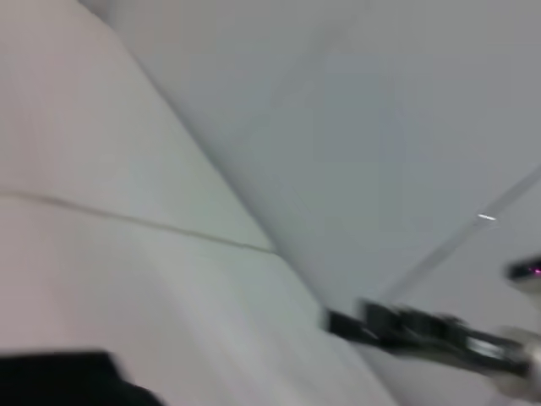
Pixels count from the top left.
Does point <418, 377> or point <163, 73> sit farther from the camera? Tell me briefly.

It's point <163, 73>.

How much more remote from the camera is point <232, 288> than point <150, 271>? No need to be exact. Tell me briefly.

Roughly 109 millimetres farther from the camera.

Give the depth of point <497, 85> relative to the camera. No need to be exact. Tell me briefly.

766 millimetres from the camera.

